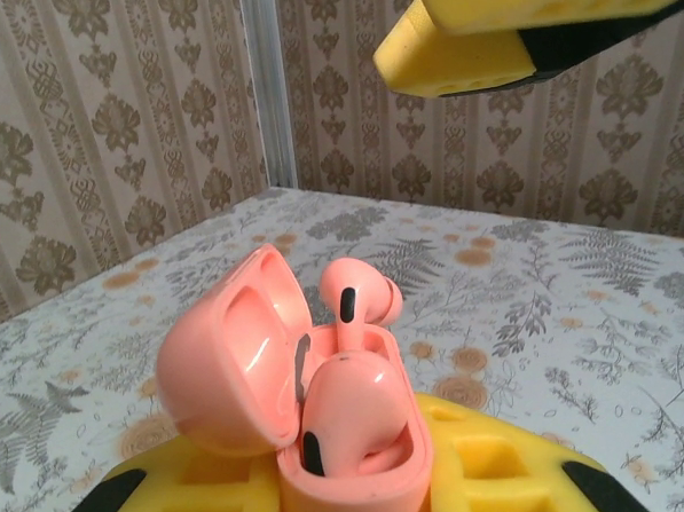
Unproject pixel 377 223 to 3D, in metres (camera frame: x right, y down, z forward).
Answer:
(0.049, -0.044, 0.614)

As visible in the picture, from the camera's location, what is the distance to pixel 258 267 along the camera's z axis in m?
0.084

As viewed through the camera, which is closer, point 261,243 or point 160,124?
point 261,243

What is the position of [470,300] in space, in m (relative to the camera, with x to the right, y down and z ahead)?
(0.124, 0.043, 0.433)

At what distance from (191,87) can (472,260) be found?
478 millimetres

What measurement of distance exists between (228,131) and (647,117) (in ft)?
1.953

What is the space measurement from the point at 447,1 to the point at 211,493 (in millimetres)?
114

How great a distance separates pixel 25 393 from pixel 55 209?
0.247 metres

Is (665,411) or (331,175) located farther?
(331,175)

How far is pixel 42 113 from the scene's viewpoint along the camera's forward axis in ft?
1.632

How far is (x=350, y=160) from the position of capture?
77.5 centimetres

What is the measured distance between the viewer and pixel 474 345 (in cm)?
37.3

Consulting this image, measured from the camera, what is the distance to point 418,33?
0.160m

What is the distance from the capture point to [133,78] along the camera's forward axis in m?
0.580

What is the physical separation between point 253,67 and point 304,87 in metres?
0.092

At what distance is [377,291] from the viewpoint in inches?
4.26

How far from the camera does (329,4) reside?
2.206ft

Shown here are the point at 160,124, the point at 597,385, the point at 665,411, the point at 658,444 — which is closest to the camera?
the point at 658,444

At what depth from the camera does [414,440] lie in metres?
0.061

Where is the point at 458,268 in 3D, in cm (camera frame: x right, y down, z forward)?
(12.8, 1.4, 48.9)

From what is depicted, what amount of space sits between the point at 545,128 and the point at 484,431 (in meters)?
0.609

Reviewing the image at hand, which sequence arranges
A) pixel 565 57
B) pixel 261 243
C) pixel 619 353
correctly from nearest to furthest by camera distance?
1. pixel 565 57
2. pixel 619 353
3. pixel 261 243

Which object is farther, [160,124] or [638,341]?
[160,124]
